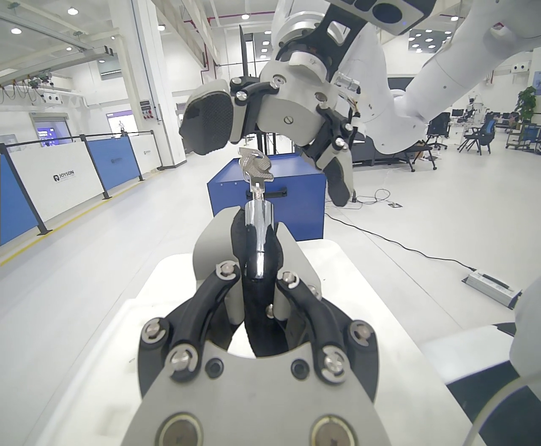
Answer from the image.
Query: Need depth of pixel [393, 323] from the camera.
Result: around 0.385 metres
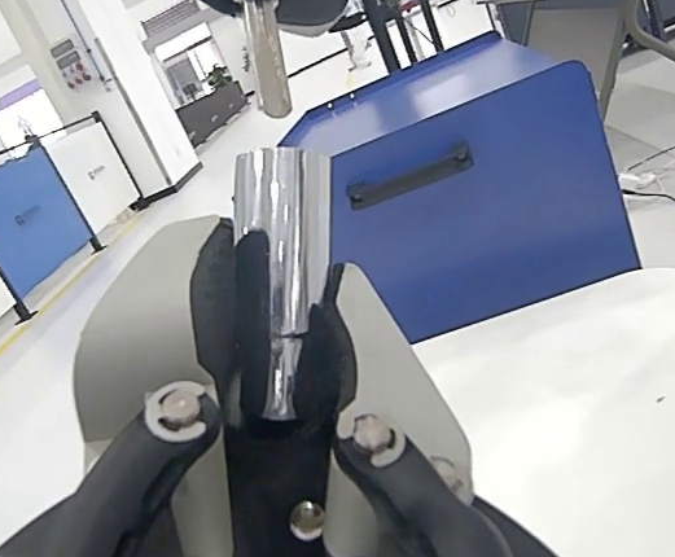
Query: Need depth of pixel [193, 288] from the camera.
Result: around 0.112 metres
